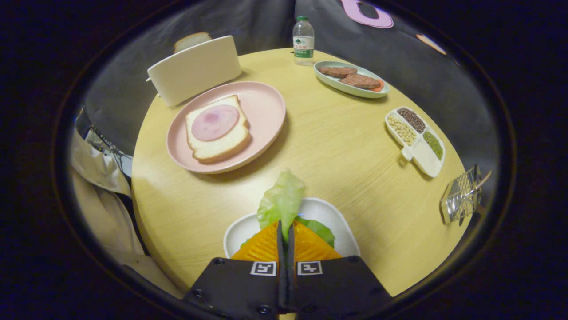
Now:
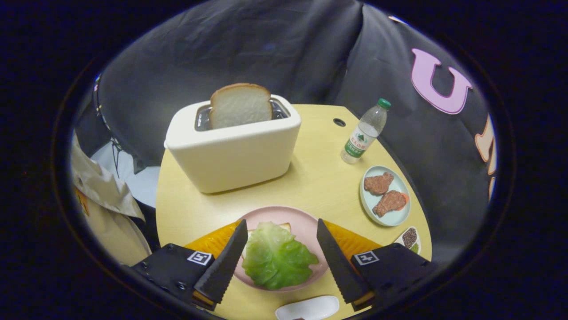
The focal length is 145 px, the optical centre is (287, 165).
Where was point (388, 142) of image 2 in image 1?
[355, 61]
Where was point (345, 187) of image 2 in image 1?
[301, 76]
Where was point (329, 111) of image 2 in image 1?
[288, 49]
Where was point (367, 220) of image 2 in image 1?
[334, 94]
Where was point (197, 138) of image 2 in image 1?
[169, 58]
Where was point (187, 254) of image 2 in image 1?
on the gripper
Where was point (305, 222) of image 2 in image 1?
[252, 91]
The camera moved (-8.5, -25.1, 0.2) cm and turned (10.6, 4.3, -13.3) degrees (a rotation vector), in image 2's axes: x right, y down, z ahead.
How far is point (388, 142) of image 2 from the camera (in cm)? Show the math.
Match in image 1: (355, 61)
Lens distortion: too large to triangulate
Estimated depth ≈ 53.3 cm
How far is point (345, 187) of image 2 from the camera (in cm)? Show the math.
Match in image 1: (301, 76)
Lens distortion: too large to triangulate
Estimated depth ≈ 34.9 cm
